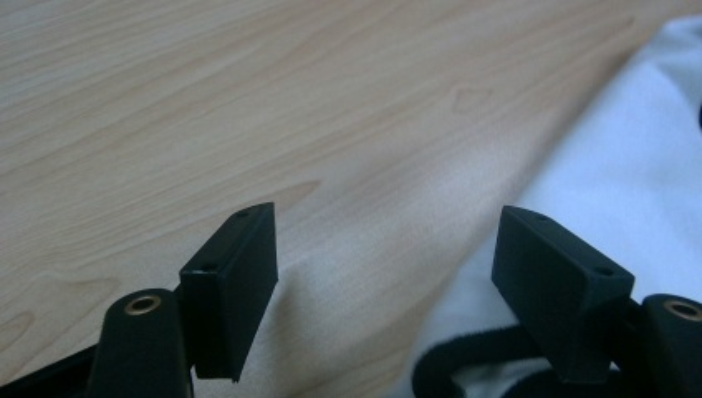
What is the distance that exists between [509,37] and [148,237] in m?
0.176

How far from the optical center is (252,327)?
7.9 cm

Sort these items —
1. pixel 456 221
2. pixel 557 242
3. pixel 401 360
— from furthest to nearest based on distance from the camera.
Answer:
pixel 456 221 > pixel 401 360 > pixel 557 242

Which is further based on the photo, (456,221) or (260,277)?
(456,221)

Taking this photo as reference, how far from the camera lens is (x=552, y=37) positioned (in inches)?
6.64

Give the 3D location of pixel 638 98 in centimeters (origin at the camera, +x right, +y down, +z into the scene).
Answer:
(10.2, -3.6, 12.7)

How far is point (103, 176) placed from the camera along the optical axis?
135mm

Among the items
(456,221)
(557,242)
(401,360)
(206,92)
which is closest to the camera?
(557,242)

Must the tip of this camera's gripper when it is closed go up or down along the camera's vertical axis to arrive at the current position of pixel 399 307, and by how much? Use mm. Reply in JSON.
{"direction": "down", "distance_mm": 25}

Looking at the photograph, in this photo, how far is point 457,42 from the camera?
168 millimetres

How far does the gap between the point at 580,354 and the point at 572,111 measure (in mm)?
113

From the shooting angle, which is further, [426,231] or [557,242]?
[426,231]

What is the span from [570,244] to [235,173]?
0.109 metres

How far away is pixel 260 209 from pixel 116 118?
10.2cm

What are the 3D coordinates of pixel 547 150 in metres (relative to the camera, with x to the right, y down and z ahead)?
(0.075, -0.019, 0.136)

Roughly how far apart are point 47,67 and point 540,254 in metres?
0.215

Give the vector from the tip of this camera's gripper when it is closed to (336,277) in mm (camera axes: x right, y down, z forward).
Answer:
(-14, 17, 0)

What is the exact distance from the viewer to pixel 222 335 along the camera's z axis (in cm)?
6.7

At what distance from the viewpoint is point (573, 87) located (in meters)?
0.152

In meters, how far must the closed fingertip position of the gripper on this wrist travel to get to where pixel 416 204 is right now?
0.019

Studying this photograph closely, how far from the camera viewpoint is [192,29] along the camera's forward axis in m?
0.178

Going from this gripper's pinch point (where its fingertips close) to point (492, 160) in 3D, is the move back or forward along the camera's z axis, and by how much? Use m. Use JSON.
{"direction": "forward", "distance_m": 0.021}

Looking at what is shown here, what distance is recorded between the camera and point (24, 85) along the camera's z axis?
160mm

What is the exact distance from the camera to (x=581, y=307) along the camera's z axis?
0.210 ft

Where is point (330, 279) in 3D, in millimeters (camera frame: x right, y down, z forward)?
(-7, 25, 114)

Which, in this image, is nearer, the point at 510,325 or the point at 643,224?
the point at 510,325
